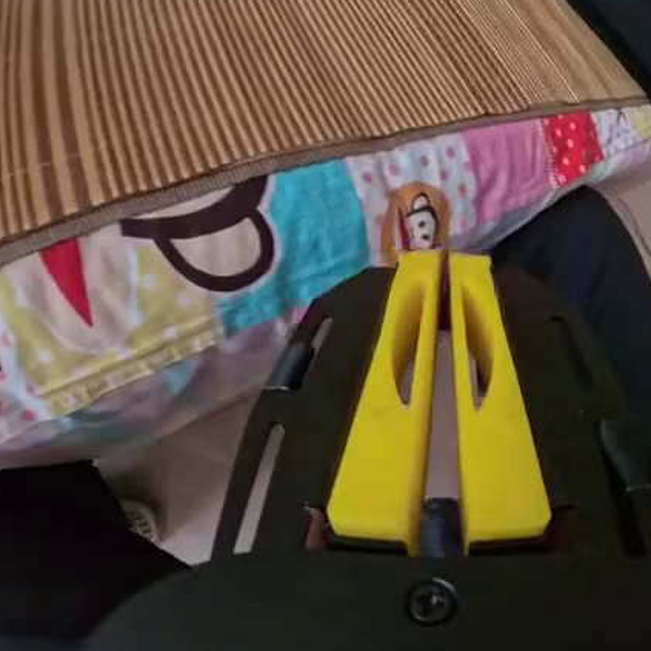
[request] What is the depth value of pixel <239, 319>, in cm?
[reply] 26.3cm.
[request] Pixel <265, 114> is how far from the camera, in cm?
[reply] 26.3cm from the camera.
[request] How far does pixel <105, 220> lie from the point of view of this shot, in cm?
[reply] Estimated at 22.3cm.
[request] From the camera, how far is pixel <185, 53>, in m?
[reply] 0.256m.
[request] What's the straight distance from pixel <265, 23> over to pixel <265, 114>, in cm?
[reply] Around 8.8cm.
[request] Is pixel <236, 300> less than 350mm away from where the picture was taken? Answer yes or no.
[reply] Yes
